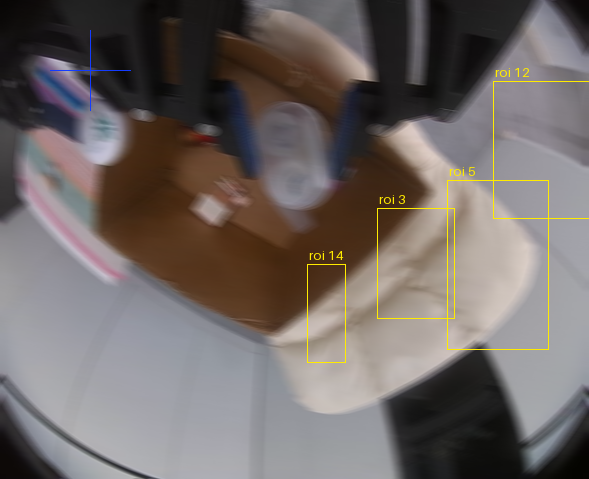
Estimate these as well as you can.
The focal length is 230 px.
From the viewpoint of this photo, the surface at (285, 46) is 221 mm away.
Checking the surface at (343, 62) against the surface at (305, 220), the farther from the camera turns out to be the surface at (305, 220).
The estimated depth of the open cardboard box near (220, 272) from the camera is 315 mm.
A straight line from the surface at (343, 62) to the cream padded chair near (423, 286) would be 338 mm long.
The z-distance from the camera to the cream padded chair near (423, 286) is 312 mm.
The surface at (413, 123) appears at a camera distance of 258 mm.
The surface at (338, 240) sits 290 mm from the camera.
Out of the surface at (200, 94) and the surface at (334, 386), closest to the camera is the surface at (200, 94).
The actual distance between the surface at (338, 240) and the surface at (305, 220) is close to 75 mm.
